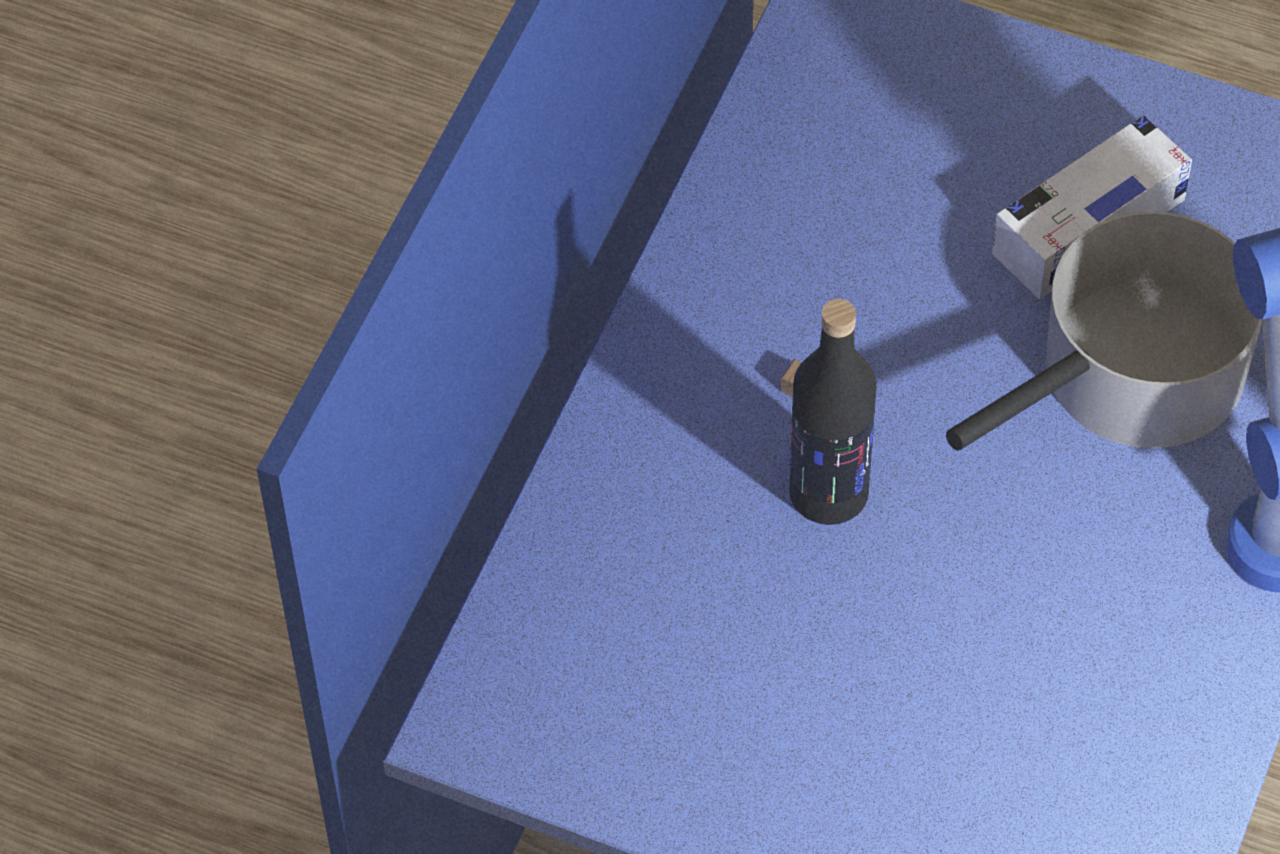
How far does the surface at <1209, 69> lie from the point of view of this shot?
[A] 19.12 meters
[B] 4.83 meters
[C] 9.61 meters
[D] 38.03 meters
B

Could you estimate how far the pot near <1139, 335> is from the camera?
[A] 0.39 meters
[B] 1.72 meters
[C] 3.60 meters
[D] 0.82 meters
C

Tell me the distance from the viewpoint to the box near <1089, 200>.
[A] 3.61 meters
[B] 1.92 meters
A

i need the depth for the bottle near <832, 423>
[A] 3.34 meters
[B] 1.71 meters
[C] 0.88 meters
A

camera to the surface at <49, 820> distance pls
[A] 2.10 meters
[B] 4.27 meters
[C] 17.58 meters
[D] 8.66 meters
B

